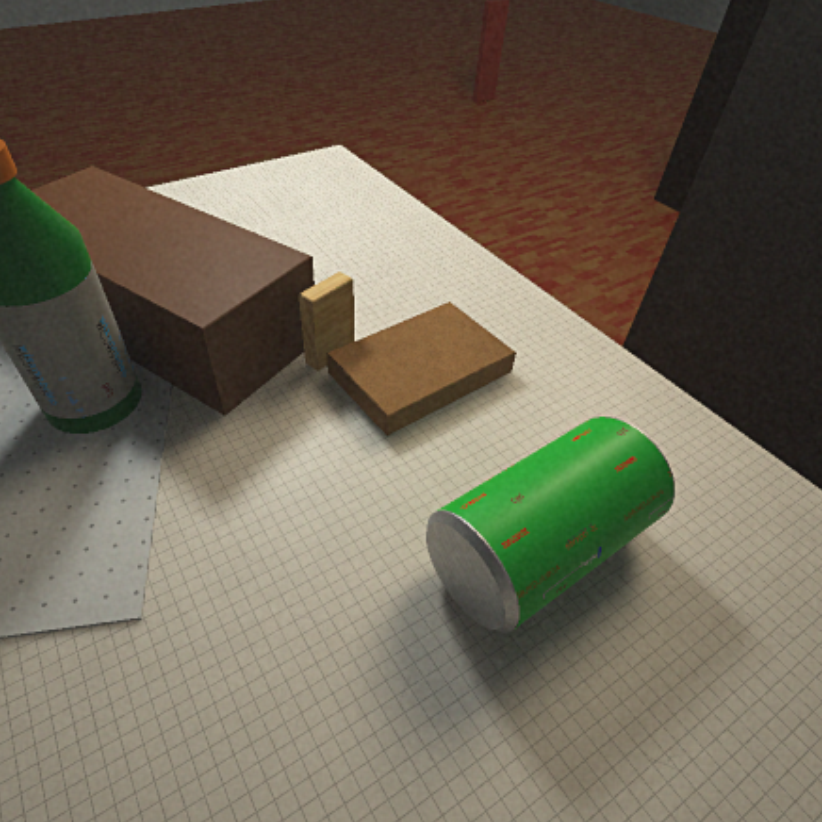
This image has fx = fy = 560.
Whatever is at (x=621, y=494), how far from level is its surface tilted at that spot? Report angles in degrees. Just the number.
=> 37
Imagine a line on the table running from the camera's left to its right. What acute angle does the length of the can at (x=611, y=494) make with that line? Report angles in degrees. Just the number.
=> 37
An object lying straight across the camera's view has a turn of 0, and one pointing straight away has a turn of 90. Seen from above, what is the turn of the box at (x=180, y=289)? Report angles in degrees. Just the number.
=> 33
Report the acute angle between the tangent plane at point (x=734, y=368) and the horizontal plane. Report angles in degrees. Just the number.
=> 90
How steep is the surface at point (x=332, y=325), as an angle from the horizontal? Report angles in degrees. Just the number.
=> 90
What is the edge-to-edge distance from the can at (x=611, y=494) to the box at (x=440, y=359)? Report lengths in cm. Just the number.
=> 8.5
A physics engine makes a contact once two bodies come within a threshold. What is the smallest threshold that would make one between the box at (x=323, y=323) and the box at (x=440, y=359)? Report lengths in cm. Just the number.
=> 0.6
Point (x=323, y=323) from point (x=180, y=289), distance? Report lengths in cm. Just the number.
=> 9.7
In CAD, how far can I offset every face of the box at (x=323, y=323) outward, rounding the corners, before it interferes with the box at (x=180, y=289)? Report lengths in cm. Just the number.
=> 0.7
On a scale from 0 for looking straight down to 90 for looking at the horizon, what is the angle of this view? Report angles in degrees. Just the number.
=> 44
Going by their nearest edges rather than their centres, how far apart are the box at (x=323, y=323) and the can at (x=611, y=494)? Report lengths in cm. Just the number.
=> 16.6
